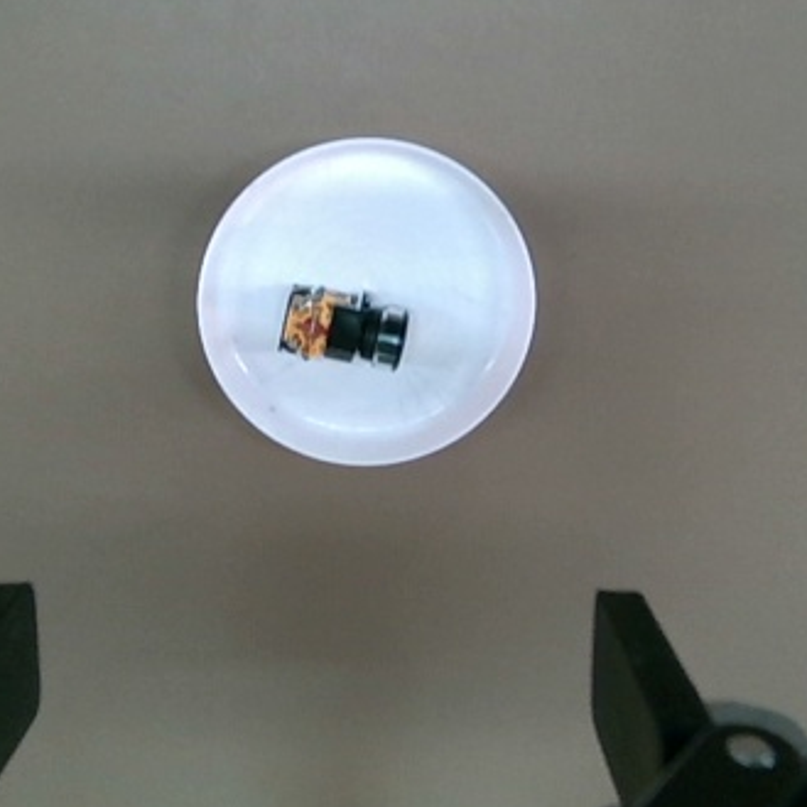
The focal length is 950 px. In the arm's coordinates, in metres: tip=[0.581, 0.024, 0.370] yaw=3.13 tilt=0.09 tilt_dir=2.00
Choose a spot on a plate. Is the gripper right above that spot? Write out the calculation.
Plate: at (455, 202)
Spot straight below the gripper: (334, 247)
Offset right in the image ≈ 0.067 m
Offset up in the image ≈ 0.025 m
Image right, in the arm's axes = (cos(yaw), sin(yaw)) = (cos(3.13), sin(3.13)) = (-1.000, 0.012)
Image up, in the arm's axes = (-sin(yaw), cos(yaw)) = (-0.012, -1.000)
Move = offset right × image right + offset up × image up = 0.067 × (-1.000, 0.012) + 0.025 × (-0.012, -1.000) = (-0.067, -0.024) m
Goal = tip + move = (0.581, 0.024) + (-0.067, -0.024) = (0.514, 0.000) m
Length of the move = √((-0.067)² + (-0.024)²) = 0.071 m
Lined up (within 0.02 m)? 0.071 ≥ 0.02, so no
